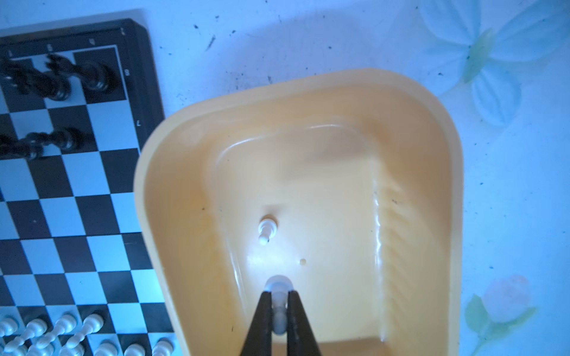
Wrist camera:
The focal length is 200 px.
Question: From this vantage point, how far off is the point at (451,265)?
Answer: 103 mm.

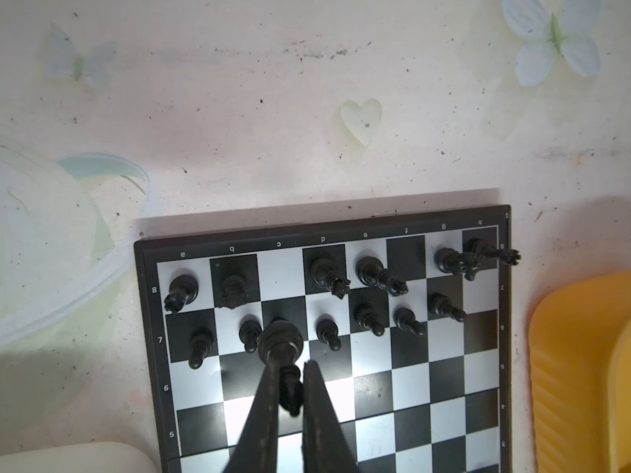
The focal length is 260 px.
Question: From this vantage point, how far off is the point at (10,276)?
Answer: 158 mm.

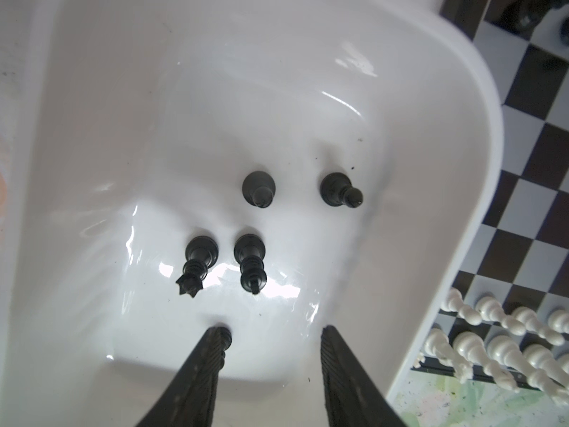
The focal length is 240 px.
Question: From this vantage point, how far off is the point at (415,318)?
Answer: 113 mm.

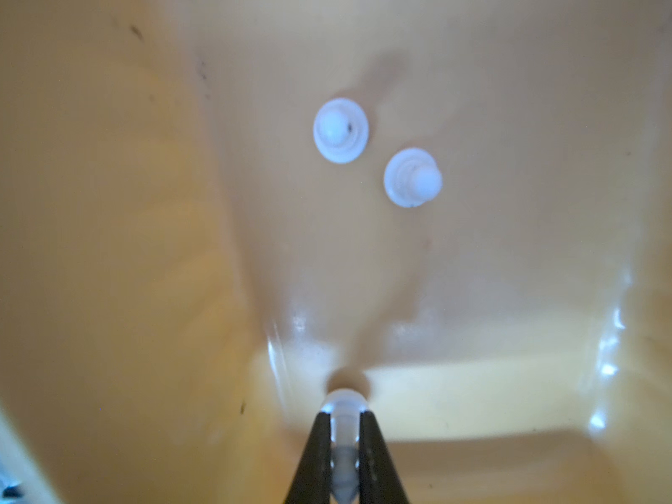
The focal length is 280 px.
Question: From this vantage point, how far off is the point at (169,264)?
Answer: 76 mm.

